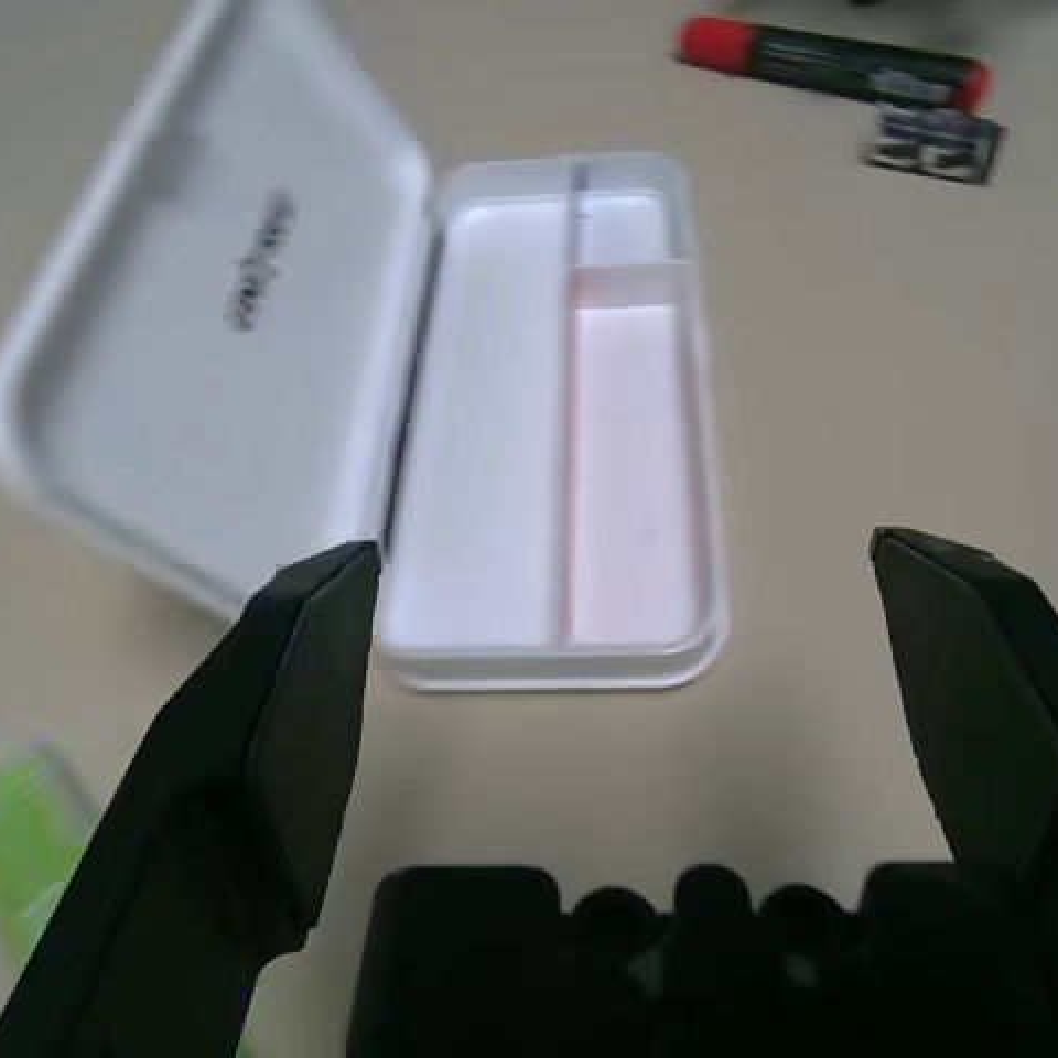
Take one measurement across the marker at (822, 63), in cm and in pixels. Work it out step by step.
Physical span: about 12.3 cm
Edge pixels: (680, 40), (986, 90)
Span in pixels = sqrt((986 - 680)^2 + (90 - 40)^2) = 310 px
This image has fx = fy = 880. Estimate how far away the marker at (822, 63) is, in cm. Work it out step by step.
Distance from the camera = focal length * physical span / span in pixels = 880 * 12.3 / 310 = 34.9 cm
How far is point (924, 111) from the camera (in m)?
0.309
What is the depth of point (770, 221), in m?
0.299
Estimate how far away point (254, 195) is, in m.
0.234
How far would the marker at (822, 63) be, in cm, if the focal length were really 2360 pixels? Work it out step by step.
Distance from the camera = focal length * physical span / span in pixels = 2360 * 12.3 / 310 = 93.6 cm
